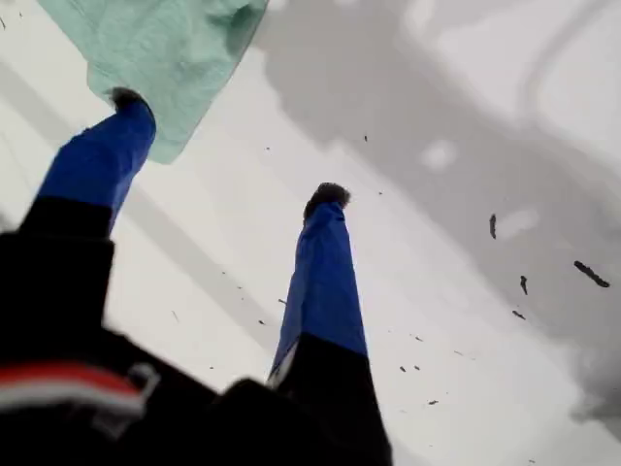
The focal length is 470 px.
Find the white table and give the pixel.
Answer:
(436,194)

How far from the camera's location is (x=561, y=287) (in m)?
0.182

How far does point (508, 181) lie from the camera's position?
17.0cm

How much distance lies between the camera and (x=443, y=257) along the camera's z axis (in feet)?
0.658
